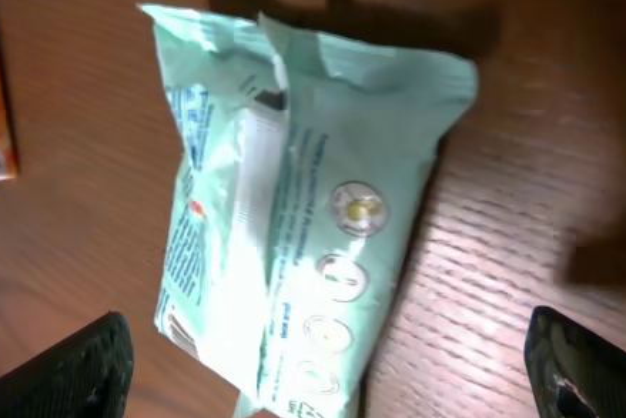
### How far in front of the tool tip does the packet at x=317, y=113 sit along the gripper's pointing direction, ignoring sideways offset?
About 2.3 centimeters.

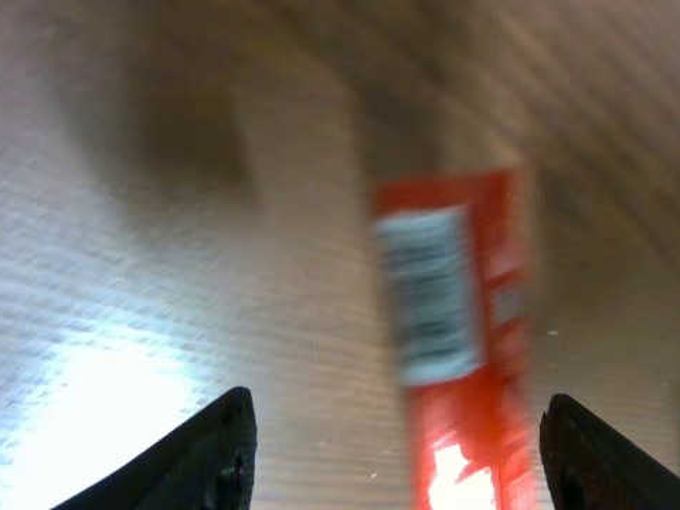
### How far in front of the tool tip does the orange pack at x=451, y=248 sit along the gripper's pointing direction, ignoring sideways offset?
About 8.9 centimeters.

